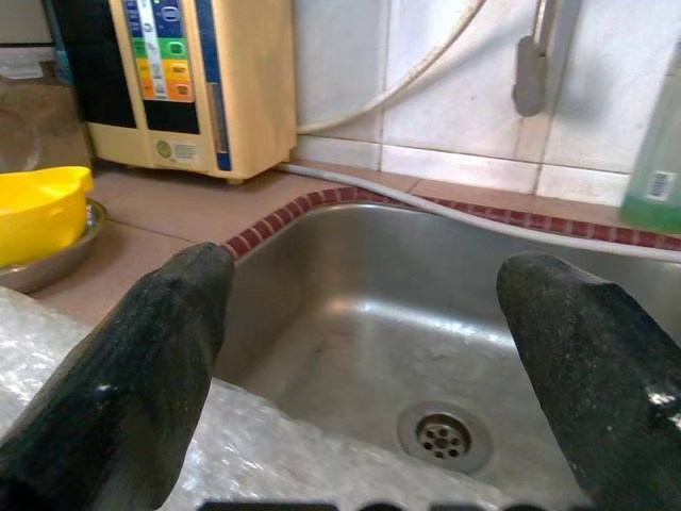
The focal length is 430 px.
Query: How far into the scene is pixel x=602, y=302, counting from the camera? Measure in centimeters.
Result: 7.2 centimeters
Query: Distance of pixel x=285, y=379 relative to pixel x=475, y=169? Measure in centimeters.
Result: 32.8 centimeters
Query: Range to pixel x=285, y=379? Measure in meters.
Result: 0.445 meters
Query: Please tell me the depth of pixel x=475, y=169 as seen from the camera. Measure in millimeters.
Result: 516 millimeters
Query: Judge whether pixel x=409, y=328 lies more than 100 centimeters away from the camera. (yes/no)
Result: No
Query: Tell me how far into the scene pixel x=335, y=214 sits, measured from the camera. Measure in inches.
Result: 19.3 inches
